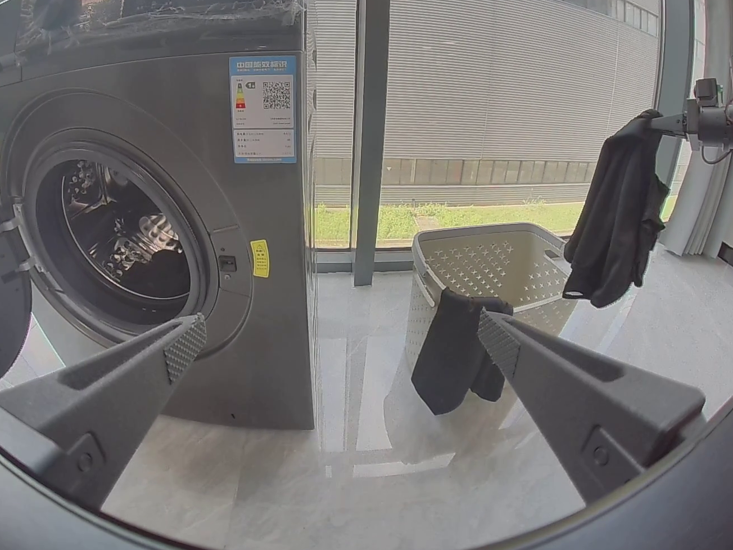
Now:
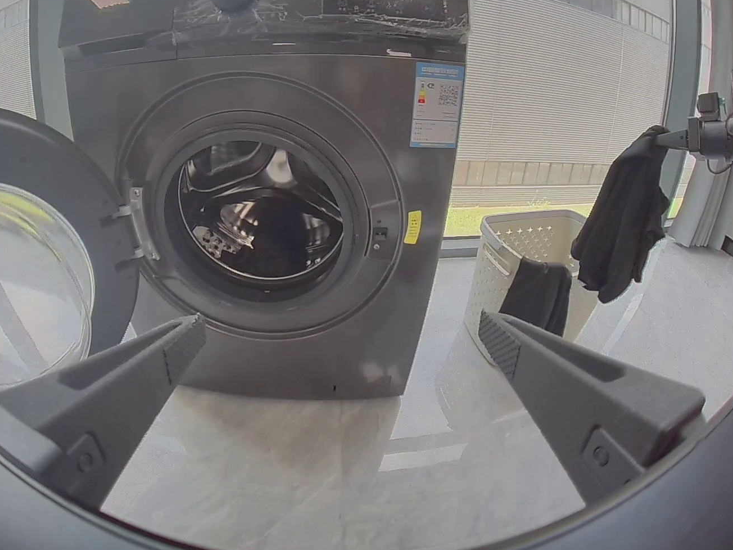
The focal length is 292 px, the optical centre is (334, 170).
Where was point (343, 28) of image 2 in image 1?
[143, 30]
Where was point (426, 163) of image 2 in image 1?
[260, 183]
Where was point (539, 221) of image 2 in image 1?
[492, 236]
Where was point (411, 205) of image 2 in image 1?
[251, 233]
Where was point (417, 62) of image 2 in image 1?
[230, 57]
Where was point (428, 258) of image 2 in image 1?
[290, 290]
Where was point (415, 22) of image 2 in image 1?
[217, 8]
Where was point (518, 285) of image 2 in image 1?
[443, 319]
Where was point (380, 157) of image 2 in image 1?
[207, 175]
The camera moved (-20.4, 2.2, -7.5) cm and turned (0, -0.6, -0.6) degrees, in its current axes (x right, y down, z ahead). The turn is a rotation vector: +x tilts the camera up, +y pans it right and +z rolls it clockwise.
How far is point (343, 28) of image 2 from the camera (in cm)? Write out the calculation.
In image 1: (143, 30)
Lens distortion: too large to triangulate
Depth by eye: about 32.8 cm
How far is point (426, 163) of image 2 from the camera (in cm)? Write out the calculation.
In image 1: (260, 183)
Lens distortion: small
Without the rotation = (260, 183) rotated by (0, 0.6, 0.6) degrees = (263, 182)
Shift in x = 263 - 426 = -163 px
Pixels from centre = 263 - 334 = -71 px
Depth = (focal length * move right - pixels from centre * move ahead) / shift = (292 * (-20.4) - (-71) * (-7.5)) / (-163) = (-5956.8 - 532.5) / (-163) = -6489.3 / (-163) = 39.8 cm
